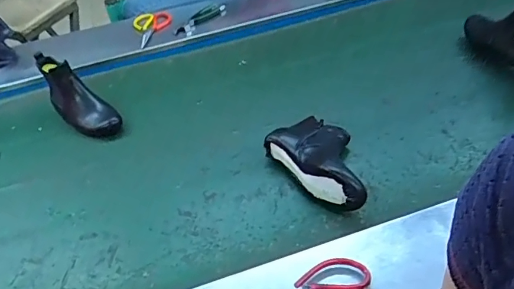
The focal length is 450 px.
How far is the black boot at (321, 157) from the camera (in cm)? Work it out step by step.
Edges: (275, 129), (362, 206)
Physical span across the view ~ 21.5 cm
Span in the image = sqrt((362 - 275)**2 + (206 - 129)**2) = 116 px
Depth = focal length * physical span / span in the image = 450 * 21.5 / 116 = 83.4 cm
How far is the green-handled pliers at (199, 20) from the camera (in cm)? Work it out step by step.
Edges: (175, 35), (225, 4)
Physical span across the view ~ 17.3 cm
Span in the image = sqrt((225 - 175)**2 + (35 - 4)**2) = 59 px
Depth = focal length * physical span / span in the image = 450 * 17.3 / 59 = 131.9 cm
